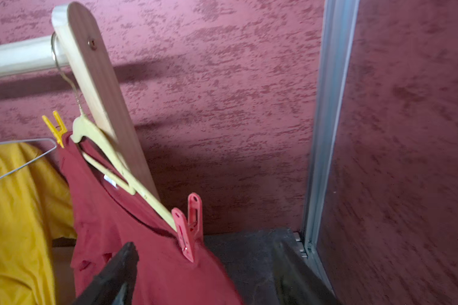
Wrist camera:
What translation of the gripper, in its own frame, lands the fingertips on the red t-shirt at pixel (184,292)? 1.8 cm left, then 12.3 cm down, then 5.0 cm forward
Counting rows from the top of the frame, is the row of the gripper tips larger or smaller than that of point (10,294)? smaller
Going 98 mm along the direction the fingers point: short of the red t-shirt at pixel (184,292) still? no
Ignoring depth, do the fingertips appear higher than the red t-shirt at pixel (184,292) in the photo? yes
